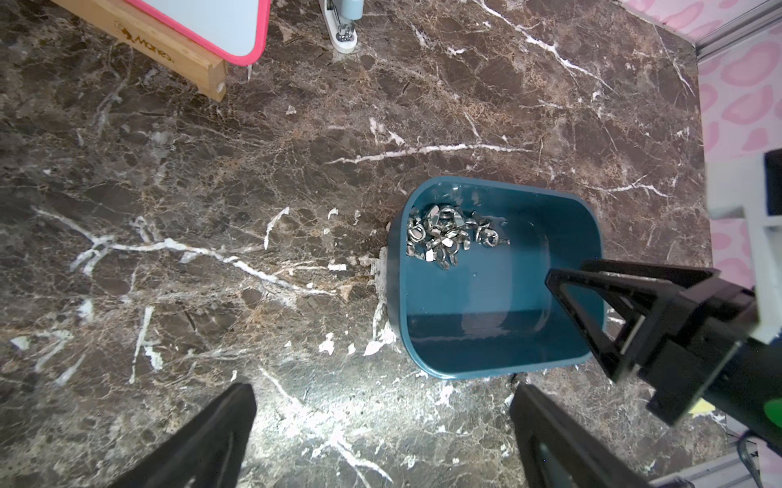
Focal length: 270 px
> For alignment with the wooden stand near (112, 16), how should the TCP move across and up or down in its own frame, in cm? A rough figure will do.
Aligning the claw with the wooden stand near (112, 16) in the end effector's frame takes 17 cm left and 13 cm up.
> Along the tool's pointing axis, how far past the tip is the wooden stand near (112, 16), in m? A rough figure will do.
About 0.16 m along the axis.
